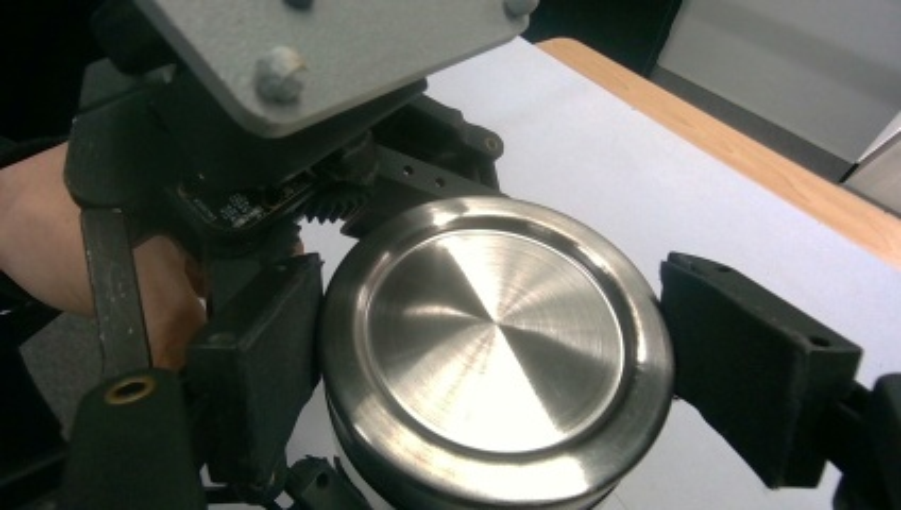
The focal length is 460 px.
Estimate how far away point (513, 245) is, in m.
0.091
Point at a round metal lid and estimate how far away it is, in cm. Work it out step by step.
Location: (496, 345)
Edges: (323, 355), (668, 349)
Apparent span = √((668 - 323)² + (355 - 349)²) = 345 px
True span ≈ 6.0 cm
Distance = focal length × true span / apparent span = 460 × 6.0 / 345 = 8.0 cm
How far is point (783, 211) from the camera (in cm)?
38.5
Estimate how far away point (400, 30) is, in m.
0.065
